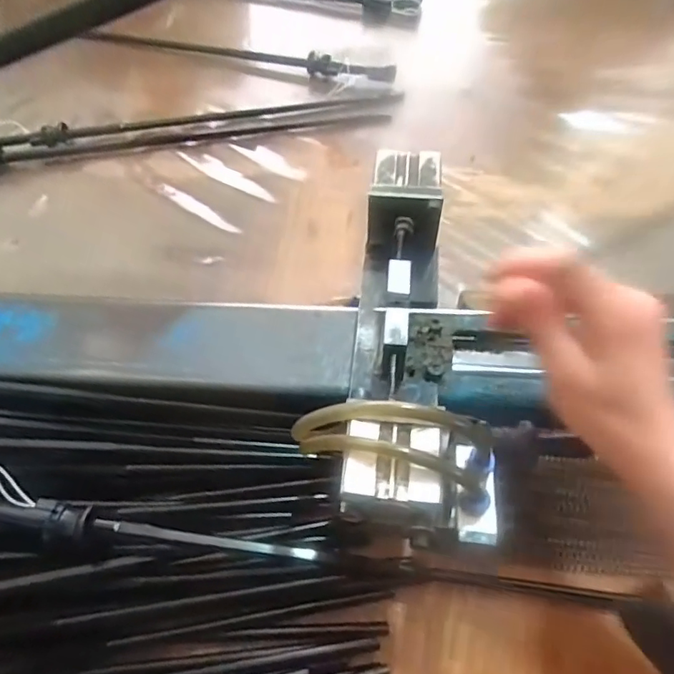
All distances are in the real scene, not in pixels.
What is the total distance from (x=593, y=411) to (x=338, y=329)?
0.649 ft

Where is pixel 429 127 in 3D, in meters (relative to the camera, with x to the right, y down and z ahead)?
(0.117, -0.265, 0.672)

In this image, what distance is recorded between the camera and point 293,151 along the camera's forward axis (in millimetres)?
672

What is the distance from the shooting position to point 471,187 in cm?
62.9

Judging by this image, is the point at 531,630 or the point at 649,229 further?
the point at 649,229

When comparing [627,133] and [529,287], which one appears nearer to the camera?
[529,287]

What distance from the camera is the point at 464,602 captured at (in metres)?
0.38

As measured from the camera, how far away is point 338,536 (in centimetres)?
40.9

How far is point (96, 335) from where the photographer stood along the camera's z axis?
43.6 centimetres

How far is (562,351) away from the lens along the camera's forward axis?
270 mm

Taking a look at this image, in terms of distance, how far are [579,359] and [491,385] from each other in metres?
0.12

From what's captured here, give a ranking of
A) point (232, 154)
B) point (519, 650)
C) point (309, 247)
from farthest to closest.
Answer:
point (232, 154) → point (309, 247) → point (519, 650)

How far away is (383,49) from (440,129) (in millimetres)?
254

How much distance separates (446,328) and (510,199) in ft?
0.96

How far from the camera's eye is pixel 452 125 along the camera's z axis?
0.68 metres

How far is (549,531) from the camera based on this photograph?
399 millimetres

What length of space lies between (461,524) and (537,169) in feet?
1.68

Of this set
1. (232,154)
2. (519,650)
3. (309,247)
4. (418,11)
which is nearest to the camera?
(519,650)

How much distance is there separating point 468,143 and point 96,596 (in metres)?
0.62

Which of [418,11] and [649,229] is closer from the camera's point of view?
[649,229]

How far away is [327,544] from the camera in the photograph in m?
0.41

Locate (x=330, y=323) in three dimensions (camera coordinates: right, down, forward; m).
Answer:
(-0.005, -0.010, 0.417)

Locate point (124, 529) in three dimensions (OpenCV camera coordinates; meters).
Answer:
(-0.146, 0.132, 0.367)
